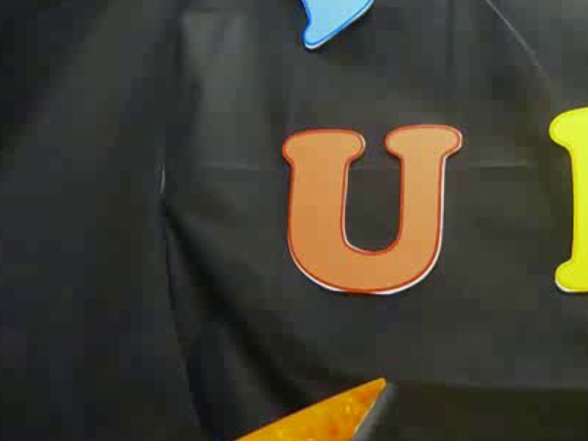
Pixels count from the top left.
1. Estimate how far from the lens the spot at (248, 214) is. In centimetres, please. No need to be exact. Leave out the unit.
80
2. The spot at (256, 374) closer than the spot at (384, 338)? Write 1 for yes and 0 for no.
0
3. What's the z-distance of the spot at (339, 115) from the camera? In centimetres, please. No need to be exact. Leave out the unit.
71
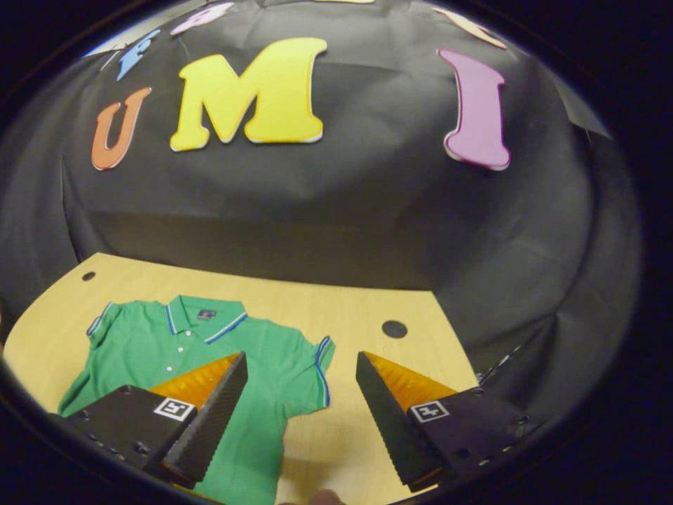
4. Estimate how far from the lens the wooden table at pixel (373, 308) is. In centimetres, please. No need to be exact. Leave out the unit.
45
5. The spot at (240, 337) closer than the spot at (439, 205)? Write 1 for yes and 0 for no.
1
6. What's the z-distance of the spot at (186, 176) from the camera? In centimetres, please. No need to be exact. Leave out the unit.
39
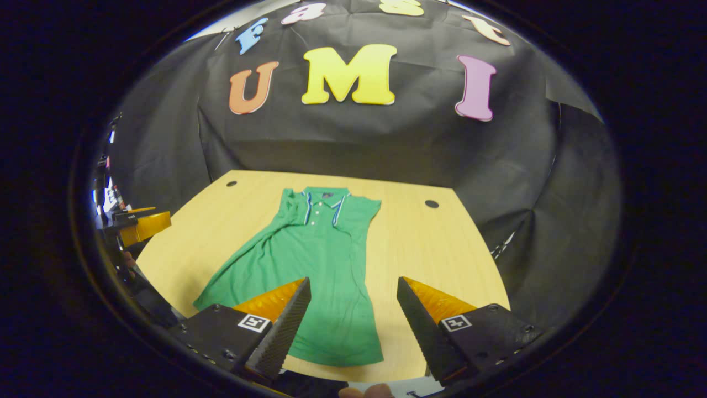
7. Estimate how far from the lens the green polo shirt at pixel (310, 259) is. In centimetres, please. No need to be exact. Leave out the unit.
33
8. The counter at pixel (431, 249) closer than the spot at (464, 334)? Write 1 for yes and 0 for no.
0
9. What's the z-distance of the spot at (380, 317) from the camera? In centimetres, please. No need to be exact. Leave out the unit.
24
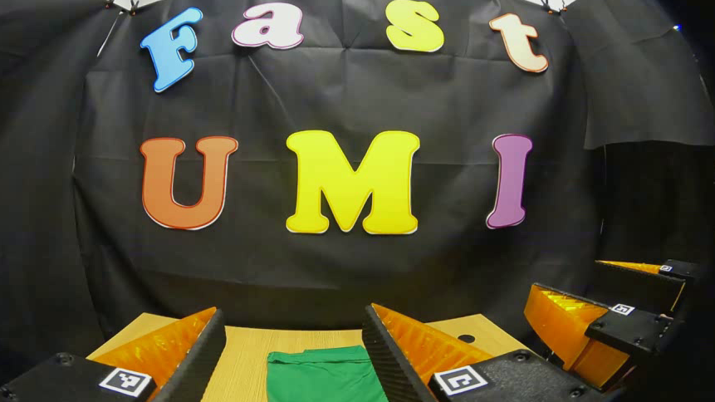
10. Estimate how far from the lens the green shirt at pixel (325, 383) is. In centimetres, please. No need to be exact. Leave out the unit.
39
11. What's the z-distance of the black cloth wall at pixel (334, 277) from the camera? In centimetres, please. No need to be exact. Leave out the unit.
62
